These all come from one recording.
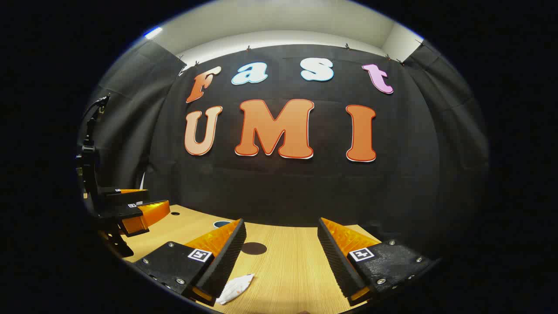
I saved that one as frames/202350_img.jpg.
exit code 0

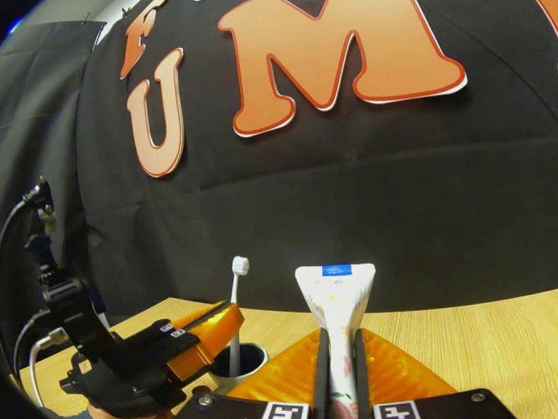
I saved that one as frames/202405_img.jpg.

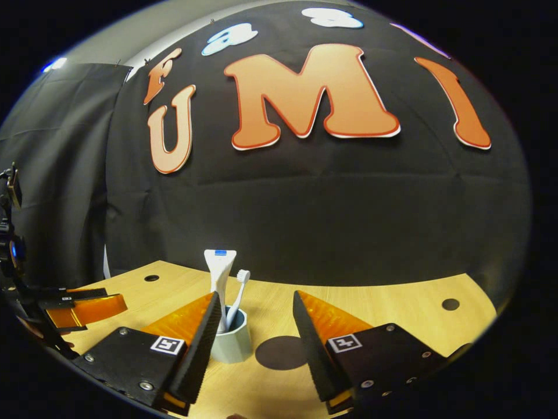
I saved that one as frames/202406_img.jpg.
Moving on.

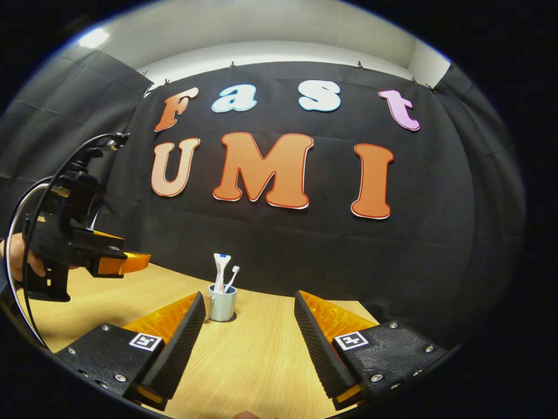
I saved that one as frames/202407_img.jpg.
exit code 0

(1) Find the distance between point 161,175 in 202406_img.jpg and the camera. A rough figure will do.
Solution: 21 inches.
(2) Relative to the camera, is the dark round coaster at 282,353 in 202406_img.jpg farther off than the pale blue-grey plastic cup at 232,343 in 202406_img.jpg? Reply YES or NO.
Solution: YES.
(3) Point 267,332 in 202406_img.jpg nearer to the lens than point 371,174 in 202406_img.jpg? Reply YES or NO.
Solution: YES.
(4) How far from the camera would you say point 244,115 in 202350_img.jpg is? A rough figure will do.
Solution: 25 inches.
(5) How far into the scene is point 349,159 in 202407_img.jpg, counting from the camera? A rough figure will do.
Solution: 24 inches.
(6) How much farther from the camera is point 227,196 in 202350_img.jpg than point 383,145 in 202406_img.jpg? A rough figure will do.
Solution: 14 inches.
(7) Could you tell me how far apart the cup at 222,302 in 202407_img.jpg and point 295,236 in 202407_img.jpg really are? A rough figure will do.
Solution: 14 inches.
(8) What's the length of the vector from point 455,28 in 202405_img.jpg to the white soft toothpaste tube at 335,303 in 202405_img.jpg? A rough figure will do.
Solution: 15 inches.
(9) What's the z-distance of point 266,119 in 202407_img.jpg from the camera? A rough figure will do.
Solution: 27 inches.
